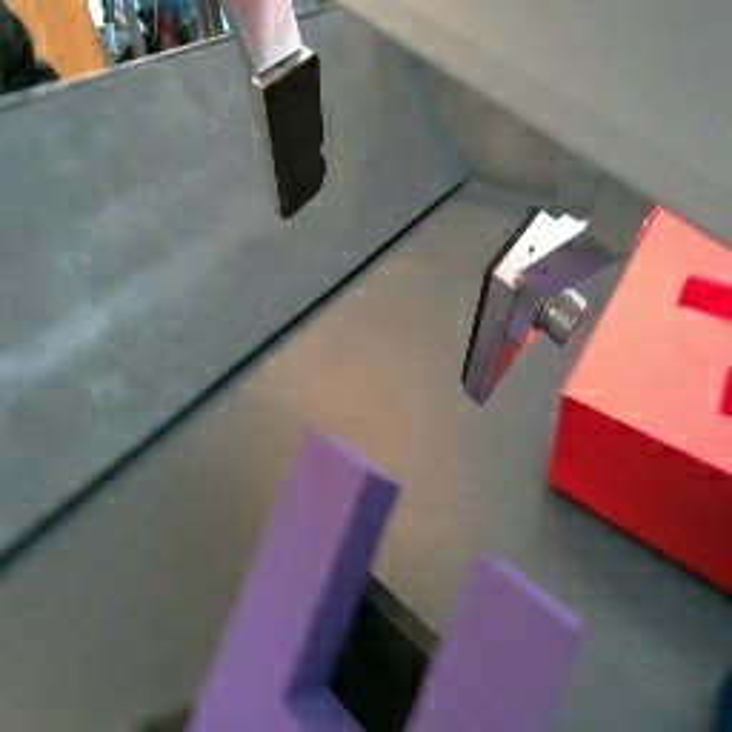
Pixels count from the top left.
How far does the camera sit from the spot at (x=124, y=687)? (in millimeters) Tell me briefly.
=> In this image, the depth of the spot at (x=124, y=687) is roughly 206 mm.
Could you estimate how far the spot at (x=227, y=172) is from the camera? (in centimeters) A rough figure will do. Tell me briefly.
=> From where the picture was taken, the spot at (x=227, y=172) is about 38 cm away.
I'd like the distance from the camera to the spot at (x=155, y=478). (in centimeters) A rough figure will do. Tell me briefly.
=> The camera sees the spot at (x=155, y=478) at a depth of 29 cm.
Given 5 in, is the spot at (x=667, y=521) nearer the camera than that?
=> nope
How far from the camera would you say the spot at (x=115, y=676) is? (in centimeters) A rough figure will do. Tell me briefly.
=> Relative to the camera, the spot at (x=115, y=676) sits at a depth of 21 cm.
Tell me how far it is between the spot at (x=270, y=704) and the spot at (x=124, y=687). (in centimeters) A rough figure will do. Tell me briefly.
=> The spot at (x=124, y=687) lies at a distance from the spot at (x=270, y=704) of about 10 cm.
